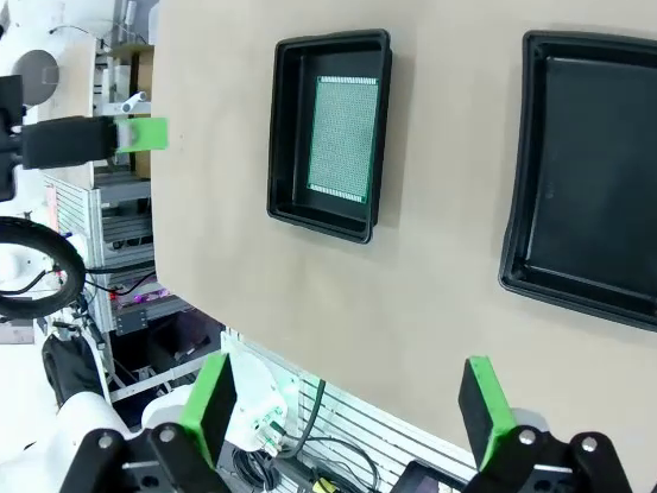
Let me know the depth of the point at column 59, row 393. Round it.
152 cm
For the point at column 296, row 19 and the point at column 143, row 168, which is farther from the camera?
The point at column 143, row 168
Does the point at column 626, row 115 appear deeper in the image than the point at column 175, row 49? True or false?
False
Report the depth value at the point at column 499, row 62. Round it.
29 cm
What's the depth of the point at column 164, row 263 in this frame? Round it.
72 cm
